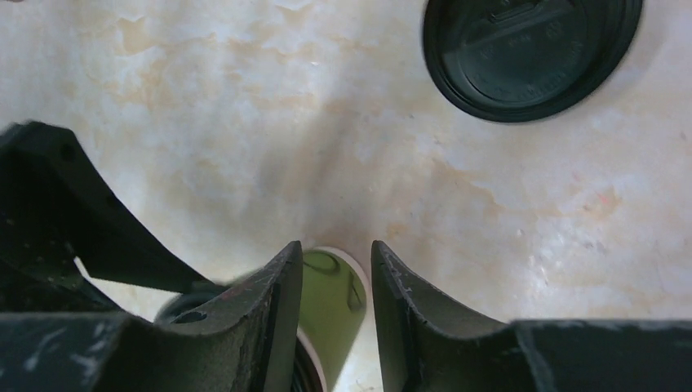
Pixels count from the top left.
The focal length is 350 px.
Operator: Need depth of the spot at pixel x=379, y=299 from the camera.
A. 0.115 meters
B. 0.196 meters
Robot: A. 0.115 meters
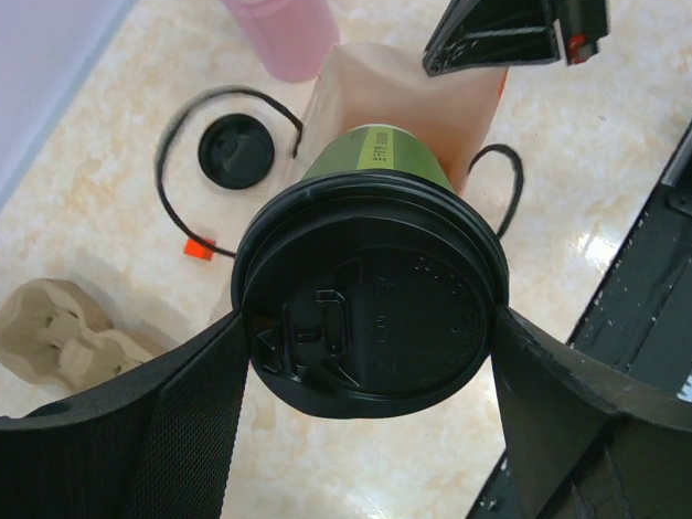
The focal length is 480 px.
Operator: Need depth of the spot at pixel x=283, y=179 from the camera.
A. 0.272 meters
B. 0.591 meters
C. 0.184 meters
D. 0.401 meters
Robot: B. 0.591 meters
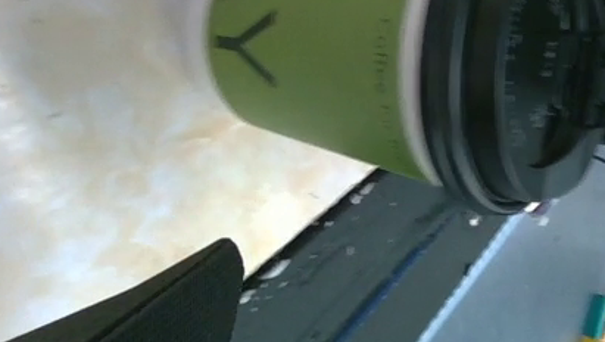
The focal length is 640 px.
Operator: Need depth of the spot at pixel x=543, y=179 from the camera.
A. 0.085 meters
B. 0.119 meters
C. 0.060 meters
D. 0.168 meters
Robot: D. 0.168 meters
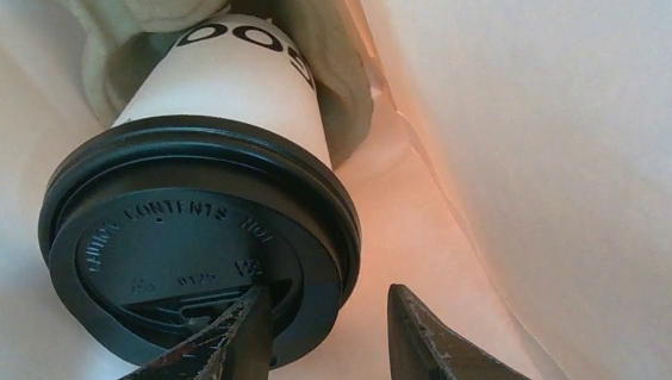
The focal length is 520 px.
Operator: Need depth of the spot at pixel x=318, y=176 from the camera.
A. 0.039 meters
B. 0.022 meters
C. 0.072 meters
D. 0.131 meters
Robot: D. 0.131 meters
